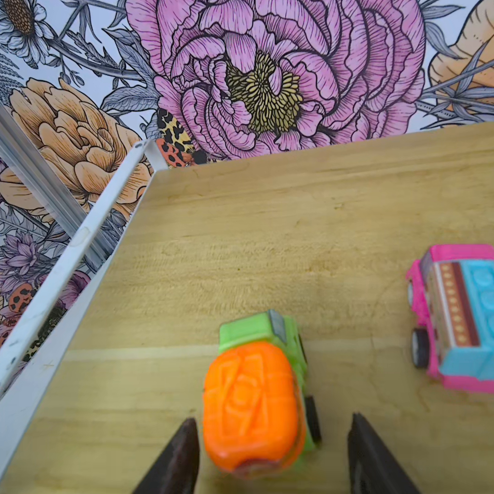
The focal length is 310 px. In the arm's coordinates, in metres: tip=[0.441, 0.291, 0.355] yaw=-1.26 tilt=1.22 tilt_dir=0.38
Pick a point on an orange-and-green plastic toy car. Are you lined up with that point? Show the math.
Orange-and-green plastic toy car: at (259, 414)
Spot straight below the gripper: (270, 433)
Gap right in the picture ≈ 0.002 m
Gap up in the picture ≈ -0.003 m
Picture right, in the arm's axes = (cos(yaw), sin(yaw)) = (cos(-1.26), sin(-1.26)) = (0.306, -0.952)
Picture up, in the arm's axes = (-sin(yaw), cos(yaw)) = (0.952, 0.306)
Move = gap right · picture right + gap up · picture up = 0.002 · (0.306, -0.952) + (-0.003) · (0.952, 0.306) = (-0.002, -0.003) m
Target = tip + move = (0.441, 0.291) + (-0.002, -0.003) = (0.439, 0.288) m
Distance to move = √((-0.002)² + (-0.003)²) = 0.004 m
Lined up (within 0.02 m)? 0.004 < 0.02, so yes
